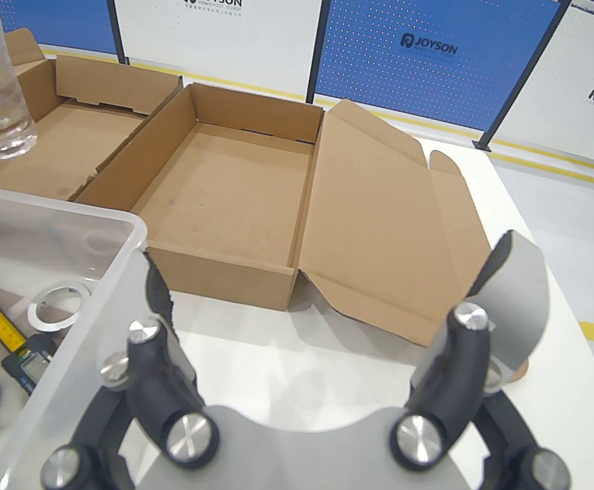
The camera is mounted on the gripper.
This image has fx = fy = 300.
the surface at x=269, y=54 to the surface at x=90, y=36 straight line = 4.5 ft
range to the surface at x=17, y=16 = 6.9 ft
camera depth of the surface at x=90, y=36 = 7.2 ft
the surface at x=269, y=54 depth beyond the surface at x=555, y=409 = 6.1 ft
the surface at x=259, y=152 depth estimate = 1.5 ft
